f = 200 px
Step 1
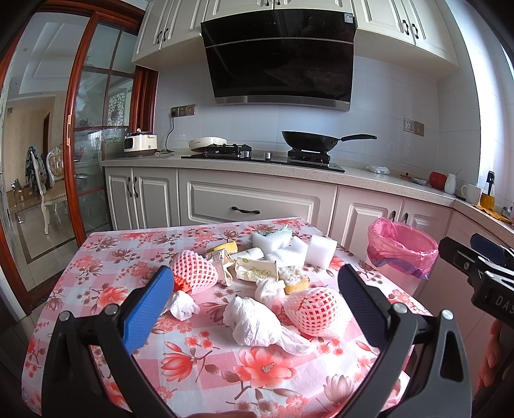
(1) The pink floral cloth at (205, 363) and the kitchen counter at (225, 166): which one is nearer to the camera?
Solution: Closer: the pink floral cloth
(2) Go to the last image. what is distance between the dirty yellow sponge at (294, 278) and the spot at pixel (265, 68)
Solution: Roughly 1137mm in a straight line.
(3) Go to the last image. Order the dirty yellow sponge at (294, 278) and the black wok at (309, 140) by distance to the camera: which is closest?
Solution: It's the dirty yellow sponge.
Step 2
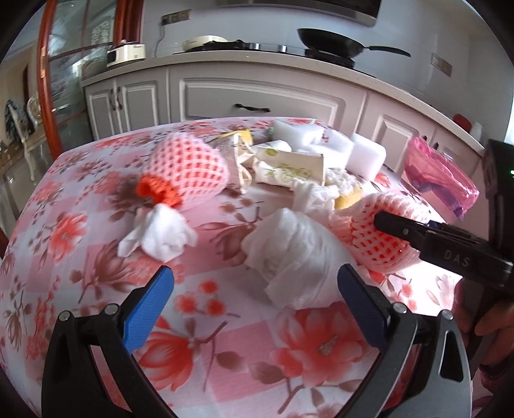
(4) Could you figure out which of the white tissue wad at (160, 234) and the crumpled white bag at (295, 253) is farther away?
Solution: Farther: the white tissue wad
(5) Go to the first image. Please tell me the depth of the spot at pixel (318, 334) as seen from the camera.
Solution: About 247mm from the camera.
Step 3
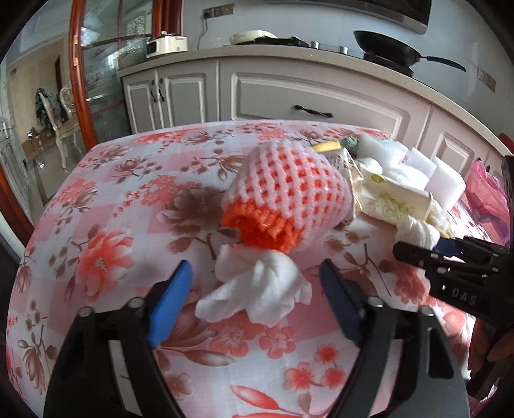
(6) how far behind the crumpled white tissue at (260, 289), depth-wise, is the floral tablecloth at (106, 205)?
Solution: Around 96mm, I think.
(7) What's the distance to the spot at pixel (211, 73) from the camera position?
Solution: That's 609mm.
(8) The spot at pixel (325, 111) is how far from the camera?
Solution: 538mm.
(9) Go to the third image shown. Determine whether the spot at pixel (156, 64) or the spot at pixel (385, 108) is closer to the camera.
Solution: It looks like the spot at pixel (385, 108) is nearer.
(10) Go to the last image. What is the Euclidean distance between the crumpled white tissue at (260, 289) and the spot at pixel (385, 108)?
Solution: Approximately 615mm.
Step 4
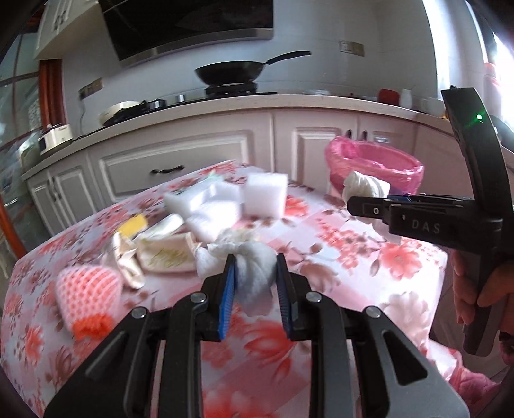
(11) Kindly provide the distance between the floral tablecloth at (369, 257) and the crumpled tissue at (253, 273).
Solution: 204mm or so.
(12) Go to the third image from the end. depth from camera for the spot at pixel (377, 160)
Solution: 286mm from the camera.
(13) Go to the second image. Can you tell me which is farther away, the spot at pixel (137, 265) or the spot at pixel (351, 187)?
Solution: the spot at pixel (351, 187)
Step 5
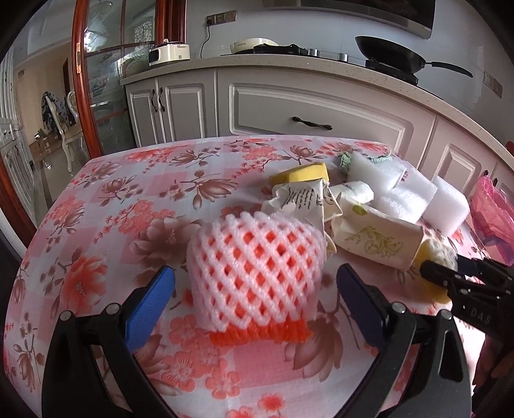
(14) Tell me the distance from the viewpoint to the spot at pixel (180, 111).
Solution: I'd estimate 772mm.
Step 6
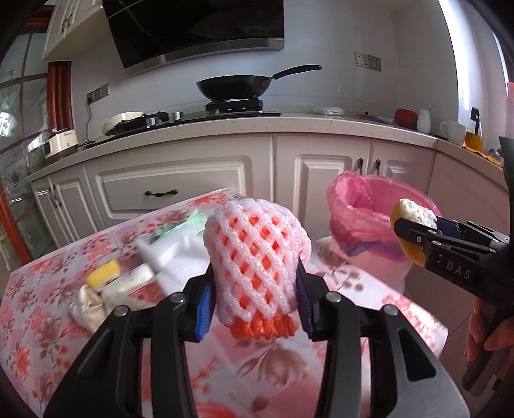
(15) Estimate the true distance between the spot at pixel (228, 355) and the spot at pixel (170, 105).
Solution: ~1175mm
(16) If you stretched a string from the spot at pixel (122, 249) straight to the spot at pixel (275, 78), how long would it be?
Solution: 690mm or so.
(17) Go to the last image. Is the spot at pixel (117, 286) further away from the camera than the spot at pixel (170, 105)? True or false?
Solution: False.
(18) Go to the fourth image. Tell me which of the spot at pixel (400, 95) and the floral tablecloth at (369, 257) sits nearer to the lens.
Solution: Pretty sure it's the floral tablecloth at (369, 257).
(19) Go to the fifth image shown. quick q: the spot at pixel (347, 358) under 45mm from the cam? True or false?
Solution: False.
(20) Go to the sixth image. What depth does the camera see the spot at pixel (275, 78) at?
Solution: I'd estimate 584mm.
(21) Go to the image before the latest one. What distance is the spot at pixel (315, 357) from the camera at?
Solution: I'd estimate 111mm.
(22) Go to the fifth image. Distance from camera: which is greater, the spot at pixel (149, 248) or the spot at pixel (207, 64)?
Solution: The spot at pixel (207, 64) lies farther out.
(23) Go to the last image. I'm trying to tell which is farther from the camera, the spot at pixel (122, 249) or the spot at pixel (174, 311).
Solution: It would be the spot at pixel (122, 249).
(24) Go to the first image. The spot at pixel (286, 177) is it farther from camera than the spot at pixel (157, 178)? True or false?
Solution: False.
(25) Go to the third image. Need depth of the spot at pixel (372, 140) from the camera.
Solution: 244mm from the camera.
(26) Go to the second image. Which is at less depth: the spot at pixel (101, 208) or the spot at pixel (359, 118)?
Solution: The nearer one is the spot at pixel (101, 208).
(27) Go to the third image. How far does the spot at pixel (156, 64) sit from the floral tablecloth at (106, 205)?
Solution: Around 844mm, point to point.
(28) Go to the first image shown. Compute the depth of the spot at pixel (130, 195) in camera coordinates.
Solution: 1073mm.
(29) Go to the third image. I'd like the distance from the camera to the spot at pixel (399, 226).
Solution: The camera is 164mm from the spot at pixel (399, 226).
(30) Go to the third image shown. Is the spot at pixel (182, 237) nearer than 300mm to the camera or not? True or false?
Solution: True.
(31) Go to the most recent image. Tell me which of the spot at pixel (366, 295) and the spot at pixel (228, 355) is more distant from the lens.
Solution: I think the spot at pixel (366, 295).
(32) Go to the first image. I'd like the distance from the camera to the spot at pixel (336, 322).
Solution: 246mm.
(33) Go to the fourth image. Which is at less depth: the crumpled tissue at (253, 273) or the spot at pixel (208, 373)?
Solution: The crumpled tissue at (253, 273), it seems.
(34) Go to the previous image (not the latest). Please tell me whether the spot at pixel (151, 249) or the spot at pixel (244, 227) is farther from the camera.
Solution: Looks like the spot at pixel (151, 249).
